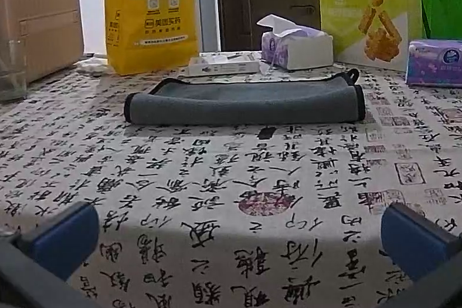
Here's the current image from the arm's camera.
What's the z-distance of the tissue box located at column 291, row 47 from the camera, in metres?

0.783 m.

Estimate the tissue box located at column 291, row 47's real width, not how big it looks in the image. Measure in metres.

0.085 m.

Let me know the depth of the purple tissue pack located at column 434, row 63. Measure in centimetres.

61.3 cm.

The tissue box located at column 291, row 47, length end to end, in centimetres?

14.9 cm.

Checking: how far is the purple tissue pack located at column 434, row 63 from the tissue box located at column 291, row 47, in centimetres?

26.7 cm.

